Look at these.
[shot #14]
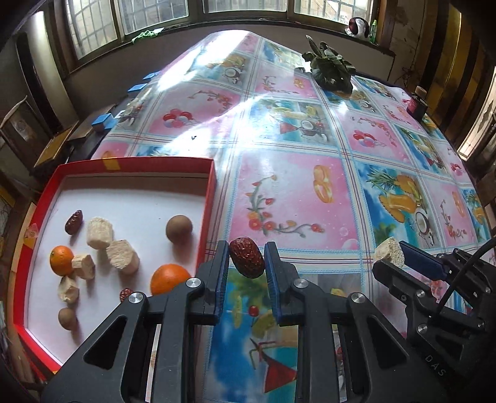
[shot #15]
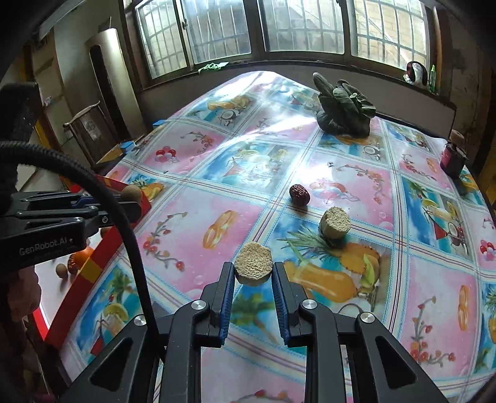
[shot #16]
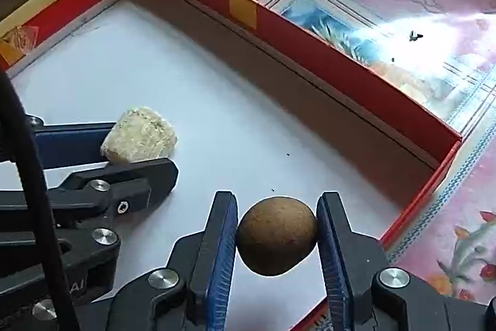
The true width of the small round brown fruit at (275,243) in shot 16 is 2.7 cm.
